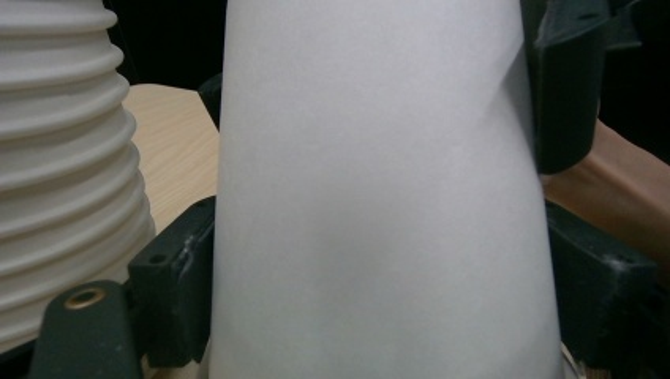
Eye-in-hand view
[request] Along the camera's viewing axis, how much farther is the spot at pixel 10,207 than the spot at pixel 432,285?
[reply] 3.5cm.
[request] Along the camera's viewing axis, how much farther is the spot at pixel 60,92 than the spot at pixel 470,251?
[reply] 3.4cm.
[request] Checking: how far is the spot at pixel 338,250 from my camera right now?
[reply] 6.0cm.
[request] Has the spot at pixel 473,122 got more than 10cm of space between it and the camera?
[reply] No.
[request] distance from camera to the spot at pixel 539,318?
[reply] 6.3cm.
[request] How far does the spot at pixel 539,318 sit from the spot at pixel 10,207?
[reply] 13.1cm.
